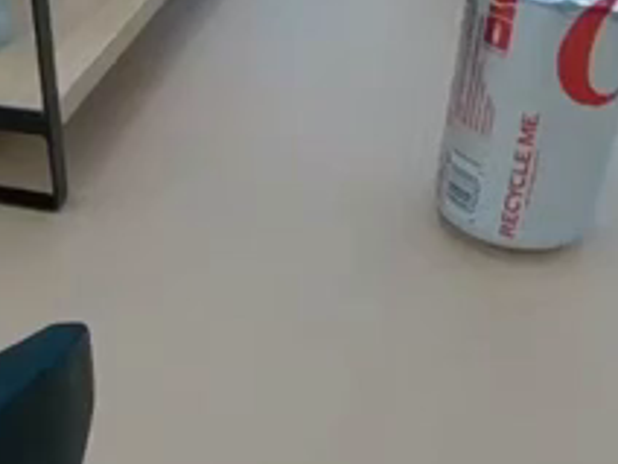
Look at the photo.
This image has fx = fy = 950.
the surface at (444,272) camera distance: 38.0 centimetres
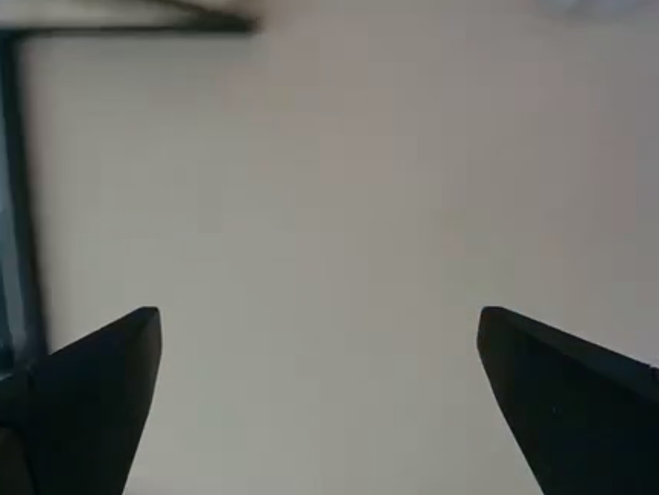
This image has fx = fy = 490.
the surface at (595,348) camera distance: 8.9 centimetres
